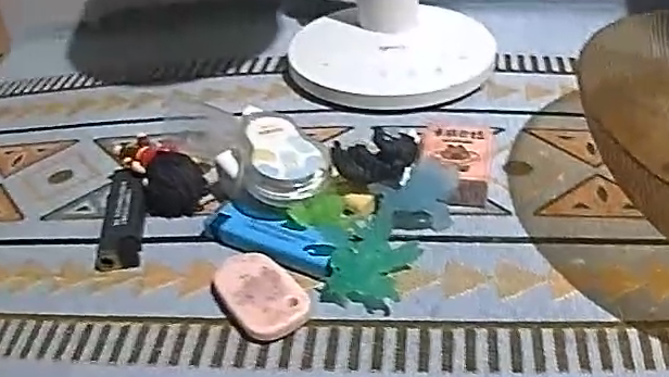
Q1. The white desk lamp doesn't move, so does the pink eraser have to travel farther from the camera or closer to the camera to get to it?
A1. farther

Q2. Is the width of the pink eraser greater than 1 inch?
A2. yep

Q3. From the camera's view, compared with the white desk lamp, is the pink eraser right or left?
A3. left

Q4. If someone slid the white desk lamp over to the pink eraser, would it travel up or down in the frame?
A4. down

